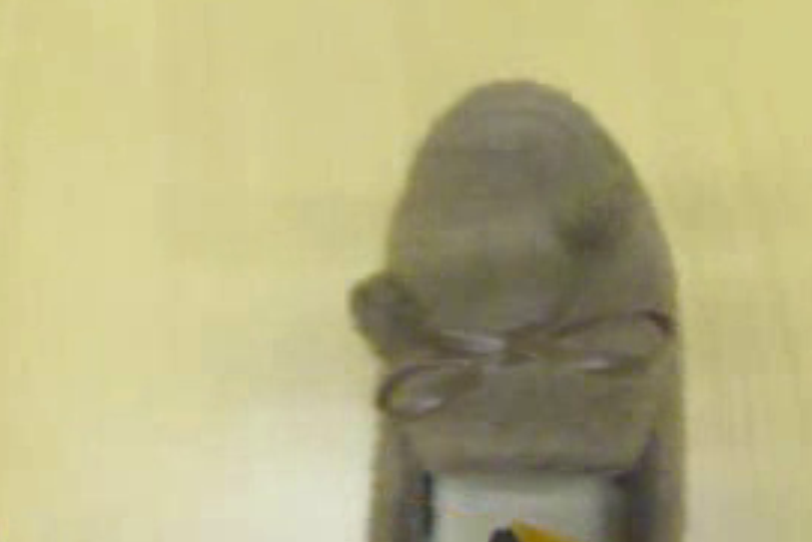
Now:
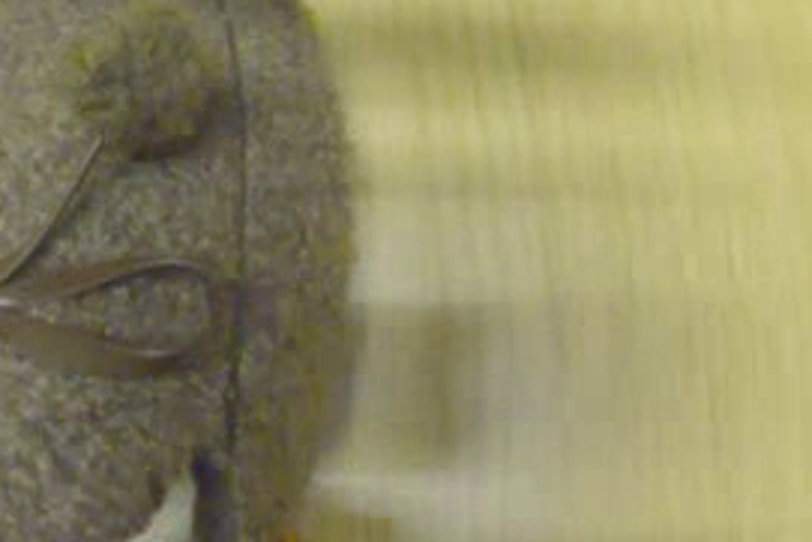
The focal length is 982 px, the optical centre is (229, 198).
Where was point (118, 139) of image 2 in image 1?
[581, 244]
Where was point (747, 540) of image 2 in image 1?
out of view
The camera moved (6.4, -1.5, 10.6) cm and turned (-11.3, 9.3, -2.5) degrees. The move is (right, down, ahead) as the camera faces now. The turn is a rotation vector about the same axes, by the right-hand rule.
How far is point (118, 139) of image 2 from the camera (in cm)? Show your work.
In image 1: (581, 244)
Lens distortion: too large to triangulate
Estimated depth ≈ 13.8 cm
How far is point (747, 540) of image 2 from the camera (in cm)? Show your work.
In image 1: out of view, so can't triangulate
Estimated depth ≈ 18.5 cm
